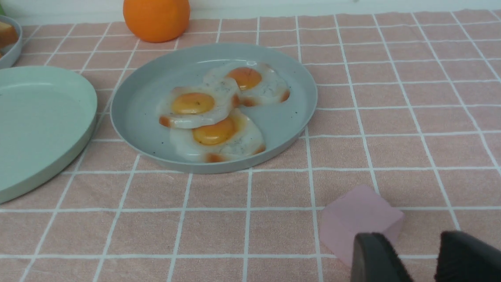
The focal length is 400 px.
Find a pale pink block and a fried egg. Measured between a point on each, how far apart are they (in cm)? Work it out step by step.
Pale pink block: pixel (358, 214), depth ≈ 23.8 cm
Fried egg: pixel (224, 141), depth ≈ 33.3 cm
Difference in the image plane ≈ 9.9 cm
Depth difference = 33.3 − 23.8 = 9.5 cm
Straight-line distance = √(difference in the image plane² + depth difference²) = √(9.9² + 9.5²) = 13.7 cm
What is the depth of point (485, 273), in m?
0.09
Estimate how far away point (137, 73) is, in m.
0.39
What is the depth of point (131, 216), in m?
0.29
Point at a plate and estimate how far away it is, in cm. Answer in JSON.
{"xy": [175, 69], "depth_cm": 41.8}
